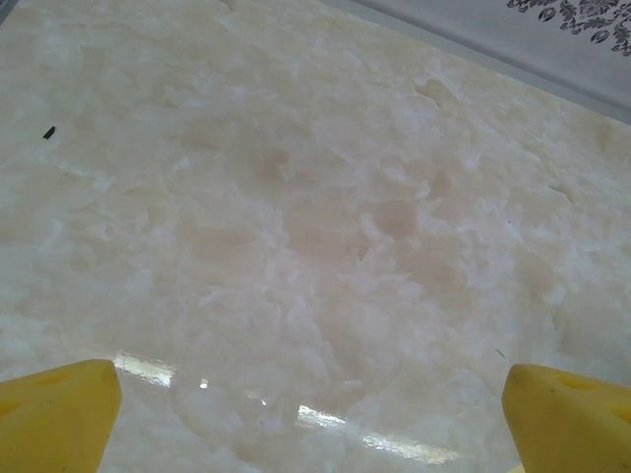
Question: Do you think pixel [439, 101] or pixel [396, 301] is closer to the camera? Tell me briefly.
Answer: Looks like pixel [396, 301].

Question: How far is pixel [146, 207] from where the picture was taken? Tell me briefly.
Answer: 283 mm from the camera.

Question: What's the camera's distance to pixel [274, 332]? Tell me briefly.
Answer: 275 mm, roughly.

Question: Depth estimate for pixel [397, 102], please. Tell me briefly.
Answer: Roughly 359 mm.

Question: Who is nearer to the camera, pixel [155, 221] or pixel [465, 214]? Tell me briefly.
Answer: Pixel [155, 221] is closer to the camera.

